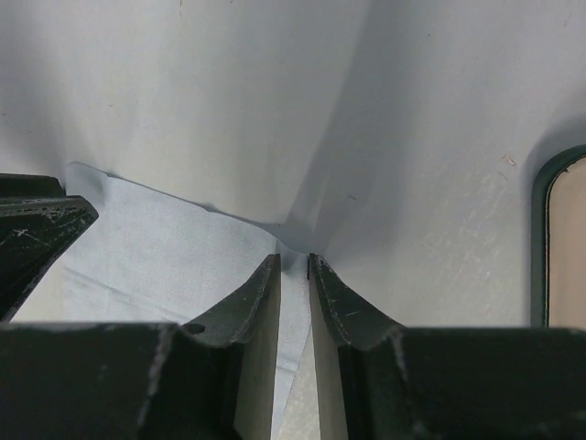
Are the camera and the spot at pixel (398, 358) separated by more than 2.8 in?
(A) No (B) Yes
A
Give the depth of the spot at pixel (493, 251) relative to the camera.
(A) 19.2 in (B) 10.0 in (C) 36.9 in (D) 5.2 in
D
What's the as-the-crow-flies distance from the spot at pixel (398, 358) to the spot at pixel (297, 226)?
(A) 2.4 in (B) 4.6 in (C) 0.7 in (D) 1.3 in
B
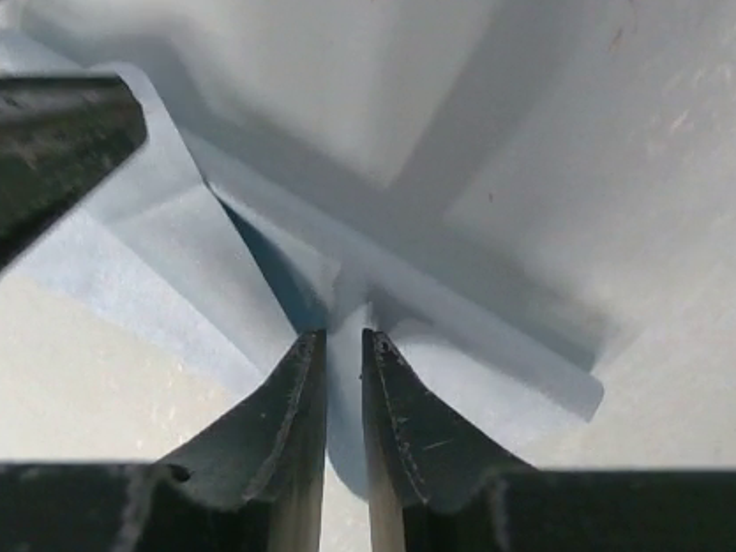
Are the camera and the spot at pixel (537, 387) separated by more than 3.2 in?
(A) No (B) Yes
B
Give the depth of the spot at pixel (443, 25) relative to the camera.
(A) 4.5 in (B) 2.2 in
A
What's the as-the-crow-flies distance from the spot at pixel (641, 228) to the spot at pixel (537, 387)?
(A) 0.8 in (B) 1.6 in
B
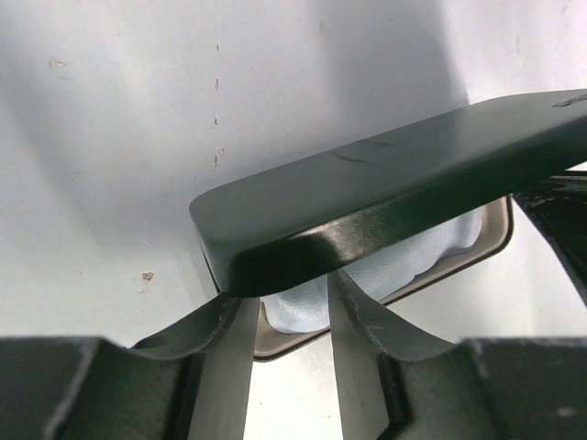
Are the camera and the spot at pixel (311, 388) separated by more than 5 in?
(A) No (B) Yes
B
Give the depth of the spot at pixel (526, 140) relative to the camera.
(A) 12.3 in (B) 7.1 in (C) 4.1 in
C
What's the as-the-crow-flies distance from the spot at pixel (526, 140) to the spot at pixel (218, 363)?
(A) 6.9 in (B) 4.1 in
B
